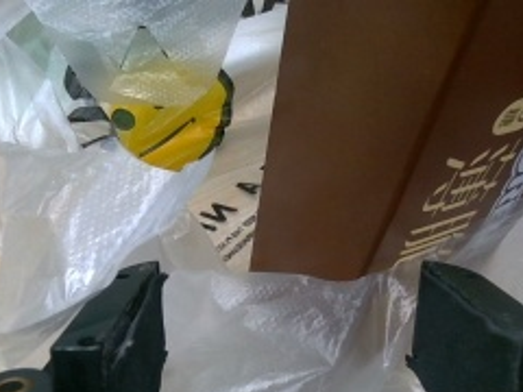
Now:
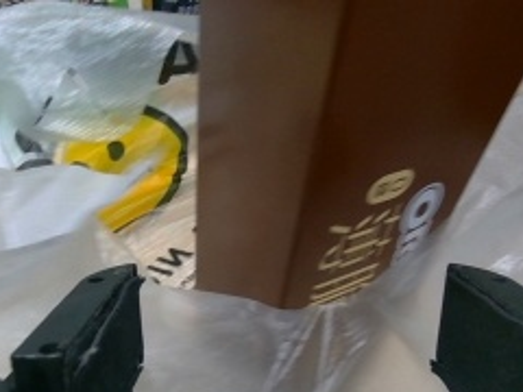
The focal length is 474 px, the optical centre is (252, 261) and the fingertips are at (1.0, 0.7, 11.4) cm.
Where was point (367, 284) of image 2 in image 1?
[460, 234]
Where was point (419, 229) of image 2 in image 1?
out of view
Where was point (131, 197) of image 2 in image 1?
[173, 149]
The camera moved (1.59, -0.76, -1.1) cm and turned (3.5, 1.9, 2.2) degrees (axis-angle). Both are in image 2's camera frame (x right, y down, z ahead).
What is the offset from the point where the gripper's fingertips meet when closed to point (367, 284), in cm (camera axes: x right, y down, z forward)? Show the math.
Same point in image 1: (460, 234)
Lens distortion: small
Corrected for the turn = (460, 234) rotated by (-3.5, -1.9, -2.2) degrees = (440, 256)
Parallax in x = 440 - 367 = 73 px
Pixels from centre = 440 - 252 = 188 px
Depth = (focal length · move right - pixels from centre · move ahead) / parallax = (474 · 1.59 - 188 · (-1.1)) / 73 = (753.66 - (-206.8)) / 73 = 960.46 / 73 = 13.2 cm
Right of the camera = (x - centre x) · depth / focal length = (367 - 252) · 13.2 / 474 = 3.2 cm
Down from the camera = (y - centre y) · depth / focal length = (284 - 261) · 13.2 / 474 = 0.6 cm
From the fingertips = (right, down, depth) - fingertips = (3.2, 0.6, 13.2) - (1.0, 0.7, 11.4) = (2.2, -0.1, 1.8) cm
Between the fingers? no
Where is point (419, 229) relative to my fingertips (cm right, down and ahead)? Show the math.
Same point in image 1: out of view, so can't triangulate
Estimated depth ≈ 12.1 cm
Right of the camera = (x - centre x) · depth / focal length = (419 - 252) · 12.1 / 474 = 4.3 cm
Down from the camera = (y - centre y) · depth / focal length = (229 - 261) · 12.1 / 474 = -0.8 cm
From the fingertips = (right, down, depth) - fingertips = (4.3, -0.8, 12.1) - (1.0, 0.7, 11.4) = (3.3, -1.5, 0.7) cm
Between the fingers? maybe
